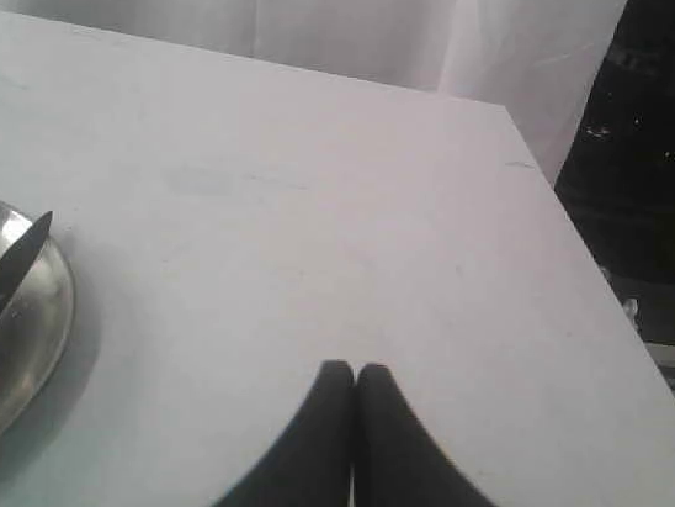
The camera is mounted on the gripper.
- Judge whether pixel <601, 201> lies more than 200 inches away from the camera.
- No
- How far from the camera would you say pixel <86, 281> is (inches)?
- 13.2 inches
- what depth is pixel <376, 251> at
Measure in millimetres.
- 407 millimetres
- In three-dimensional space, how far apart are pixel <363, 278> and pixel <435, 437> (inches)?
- 11.9 inches
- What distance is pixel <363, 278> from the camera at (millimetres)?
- 382 millimetres
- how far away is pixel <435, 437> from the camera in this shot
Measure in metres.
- 0.080 metres
